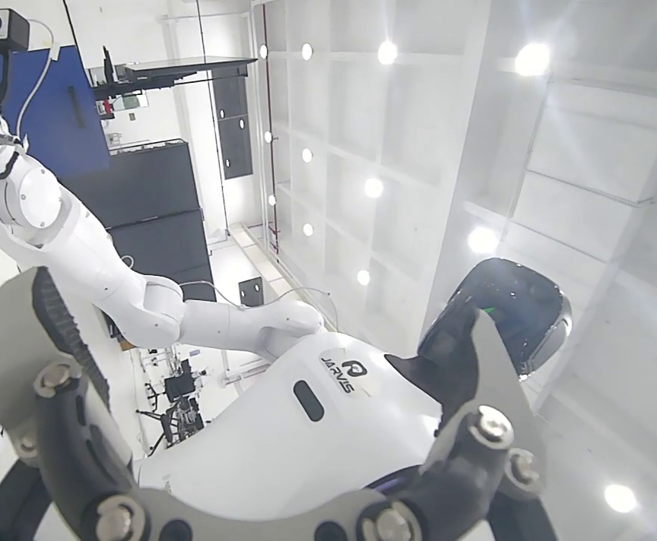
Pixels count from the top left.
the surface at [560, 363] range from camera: 389.9 centimetres
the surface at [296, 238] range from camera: 752.2 centimetres
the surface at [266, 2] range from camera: 614.0 centimetres
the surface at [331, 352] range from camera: 55.6 centimetres
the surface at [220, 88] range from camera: 628.8 centimetres
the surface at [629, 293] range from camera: 335.7 centimetres
